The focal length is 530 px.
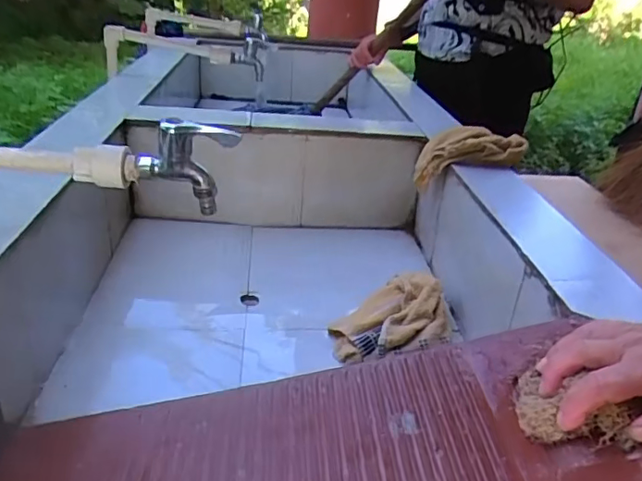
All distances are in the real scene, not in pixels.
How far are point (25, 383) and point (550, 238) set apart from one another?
145.6cm

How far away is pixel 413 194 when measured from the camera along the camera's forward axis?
37.71 inches

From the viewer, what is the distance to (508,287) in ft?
2.695

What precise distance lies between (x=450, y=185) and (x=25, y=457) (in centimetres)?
60.8

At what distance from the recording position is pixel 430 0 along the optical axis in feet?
3.857

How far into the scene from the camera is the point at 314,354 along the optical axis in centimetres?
72.1

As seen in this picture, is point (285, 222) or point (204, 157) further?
point (285, 222)

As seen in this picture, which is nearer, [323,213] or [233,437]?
[233,437]

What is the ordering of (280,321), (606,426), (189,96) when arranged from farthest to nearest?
(189,96) > (280,321) > (606,426)

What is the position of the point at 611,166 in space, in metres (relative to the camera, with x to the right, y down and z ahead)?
(1.377, -0.354, 2.532)

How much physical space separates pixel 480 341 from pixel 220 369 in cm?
37.1

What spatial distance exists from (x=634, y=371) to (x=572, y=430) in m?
0.060

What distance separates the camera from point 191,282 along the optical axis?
29.78 inches

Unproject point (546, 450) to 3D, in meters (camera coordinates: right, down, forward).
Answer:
(0.159, 0.147, 0.375)

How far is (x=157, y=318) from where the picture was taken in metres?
0.710

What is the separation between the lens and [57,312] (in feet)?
2.363

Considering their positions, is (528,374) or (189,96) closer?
(528,374)

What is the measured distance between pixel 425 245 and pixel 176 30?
92.9 cm

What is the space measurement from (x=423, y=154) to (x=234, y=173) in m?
0.307

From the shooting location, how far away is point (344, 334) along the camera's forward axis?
687 mm

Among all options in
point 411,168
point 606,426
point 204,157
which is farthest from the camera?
point 411,168

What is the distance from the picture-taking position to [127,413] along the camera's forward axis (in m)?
0.486

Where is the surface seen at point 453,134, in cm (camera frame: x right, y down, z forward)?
(19.6, -15.7, 78.9)
